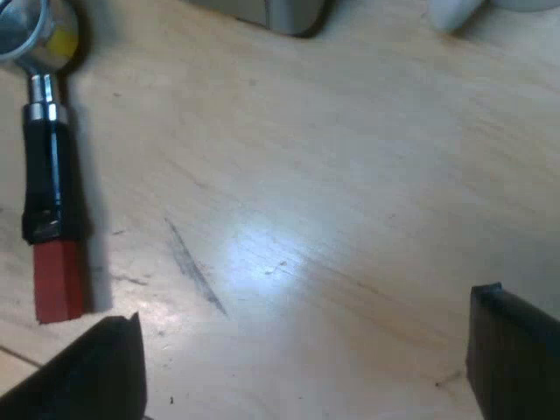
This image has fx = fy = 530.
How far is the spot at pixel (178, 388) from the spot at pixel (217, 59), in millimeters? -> 199
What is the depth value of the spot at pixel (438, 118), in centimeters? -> 31.0
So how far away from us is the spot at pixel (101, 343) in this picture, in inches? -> 3.5
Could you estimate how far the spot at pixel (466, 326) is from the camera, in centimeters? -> 30.3
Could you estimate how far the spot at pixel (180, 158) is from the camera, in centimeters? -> 32.6
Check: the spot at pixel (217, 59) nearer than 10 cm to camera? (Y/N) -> N.
